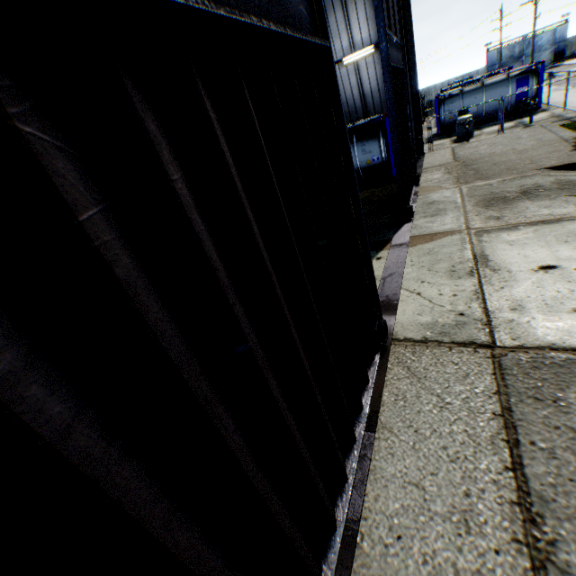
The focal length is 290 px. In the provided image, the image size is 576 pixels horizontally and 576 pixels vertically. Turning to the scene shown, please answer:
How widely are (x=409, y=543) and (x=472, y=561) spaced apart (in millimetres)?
509

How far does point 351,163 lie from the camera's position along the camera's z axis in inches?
154

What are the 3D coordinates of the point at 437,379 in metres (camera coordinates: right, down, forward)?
(2.18, 1.33, 4.20)

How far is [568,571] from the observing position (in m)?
2.34

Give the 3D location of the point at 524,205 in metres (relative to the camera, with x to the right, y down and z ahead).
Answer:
(6.57, -2.29, 8.01)

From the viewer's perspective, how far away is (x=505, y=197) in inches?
348

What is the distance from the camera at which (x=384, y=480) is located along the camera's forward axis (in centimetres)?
330

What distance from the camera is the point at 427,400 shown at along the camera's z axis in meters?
3.96

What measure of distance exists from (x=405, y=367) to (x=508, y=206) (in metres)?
6.82

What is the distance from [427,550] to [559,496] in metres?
1.36

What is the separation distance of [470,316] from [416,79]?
1576 cm

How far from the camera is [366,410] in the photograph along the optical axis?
3998 mm

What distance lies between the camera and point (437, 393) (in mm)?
4008

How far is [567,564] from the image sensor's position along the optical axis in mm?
2371

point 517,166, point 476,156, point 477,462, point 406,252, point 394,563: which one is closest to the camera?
point 394,563

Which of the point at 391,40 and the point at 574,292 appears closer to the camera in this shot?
the point at 574,292

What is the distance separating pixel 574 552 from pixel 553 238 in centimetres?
608

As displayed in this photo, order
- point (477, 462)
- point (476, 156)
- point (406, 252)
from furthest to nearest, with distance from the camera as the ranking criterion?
point (476, 156) > point (406, 252) > point (477, 462)

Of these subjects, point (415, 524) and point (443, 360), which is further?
point (443, 360)

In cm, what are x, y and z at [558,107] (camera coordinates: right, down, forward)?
(1796, -1198, 1912)

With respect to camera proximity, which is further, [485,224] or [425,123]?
[425,123]

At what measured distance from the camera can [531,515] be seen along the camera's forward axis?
269cm

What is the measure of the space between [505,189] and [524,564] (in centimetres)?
1022
